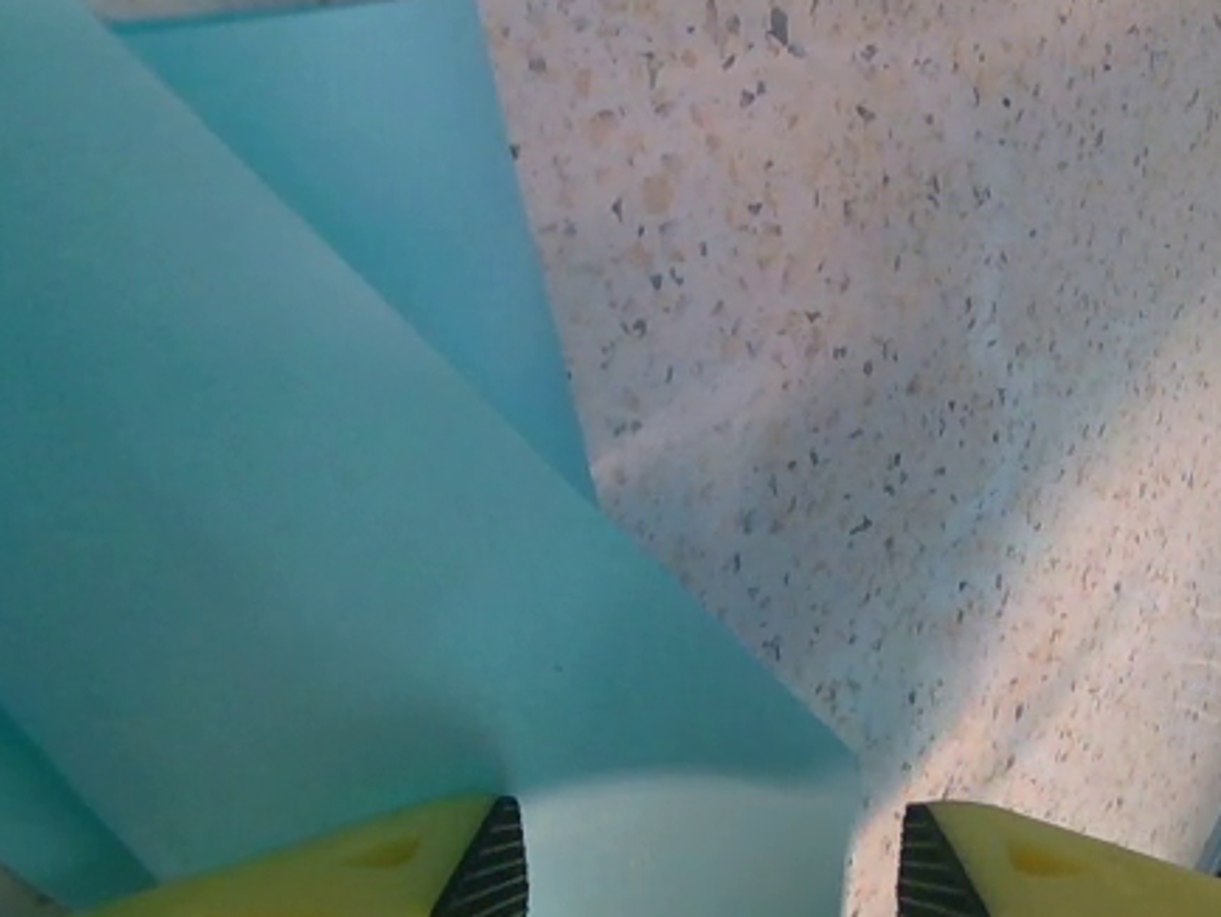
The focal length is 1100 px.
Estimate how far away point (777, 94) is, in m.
0.126
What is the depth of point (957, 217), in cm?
16.4
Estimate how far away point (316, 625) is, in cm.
8.3
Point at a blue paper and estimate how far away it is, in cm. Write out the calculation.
Pixel: (282, 594)
Opposite edges: (25, 733), (414, 335)
Size in pixels = √((414 − 25)² + (733 − 335)²) = 557 px
Actual size ≈ 3.8 cm
Depth = focal length × actual size ÷ size in pixels = 1100 × 3.8 ÷ 557 = 7.5 cm
